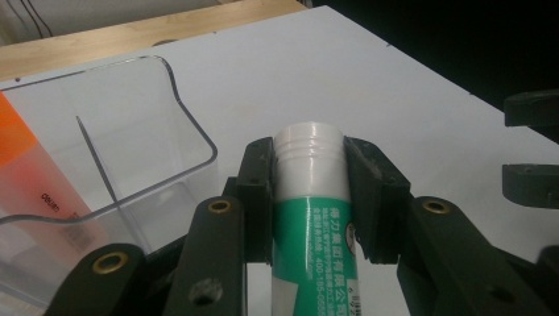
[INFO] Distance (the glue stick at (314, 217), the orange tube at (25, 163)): 11.6 centimetres.
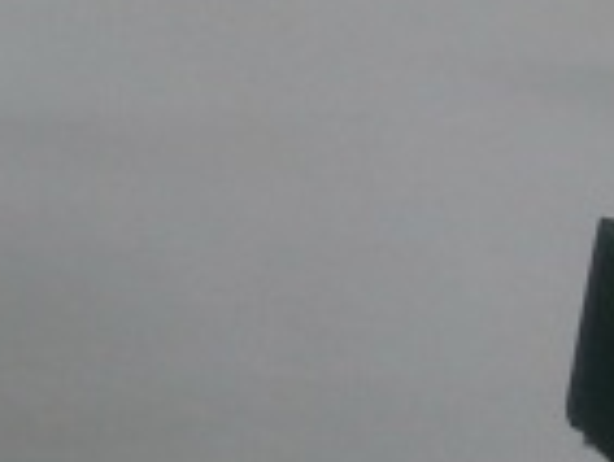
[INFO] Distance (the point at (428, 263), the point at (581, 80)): 7.3 centimetres.
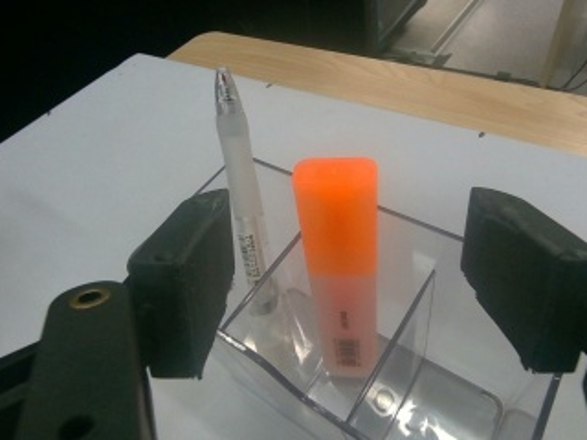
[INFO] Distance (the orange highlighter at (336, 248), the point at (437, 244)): 3.2 centimetres.
